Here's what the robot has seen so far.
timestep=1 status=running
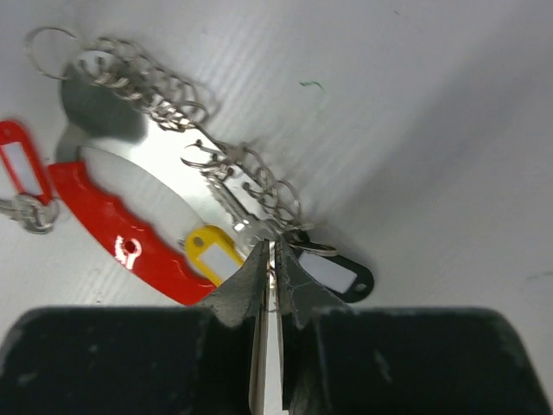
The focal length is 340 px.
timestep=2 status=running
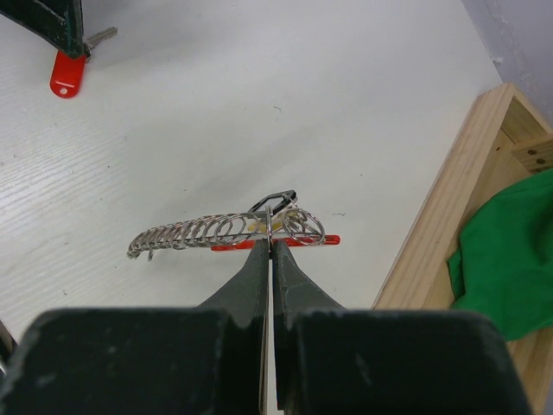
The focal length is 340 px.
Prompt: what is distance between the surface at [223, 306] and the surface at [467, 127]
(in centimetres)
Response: about 49.7 cm

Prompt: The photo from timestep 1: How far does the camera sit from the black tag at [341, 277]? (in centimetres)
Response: about 16.7 cm

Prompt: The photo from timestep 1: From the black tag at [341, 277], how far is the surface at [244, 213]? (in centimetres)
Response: about 5.8 cm

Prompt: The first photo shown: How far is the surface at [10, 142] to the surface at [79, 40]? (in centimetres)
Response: about 7.0 cm

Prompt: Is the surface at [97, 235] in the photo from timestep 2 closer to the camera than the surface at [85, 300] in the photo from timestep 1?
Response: nope

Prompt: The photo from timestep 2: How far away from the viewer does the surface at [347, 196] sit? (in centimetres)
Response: about 38.8 cm

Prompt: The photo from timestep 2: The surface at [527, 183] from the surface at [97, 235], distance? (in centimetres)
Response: about 44.3 cm

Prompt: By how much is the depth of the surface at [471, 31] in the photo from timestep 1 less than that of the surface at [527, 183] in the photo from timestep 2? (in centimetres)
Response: 24.4 cm

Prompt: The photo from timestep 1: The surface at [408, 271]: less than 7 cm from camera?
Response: nope

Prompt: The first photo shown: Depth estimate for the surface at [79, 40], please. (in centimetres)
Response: about 15.5 cm

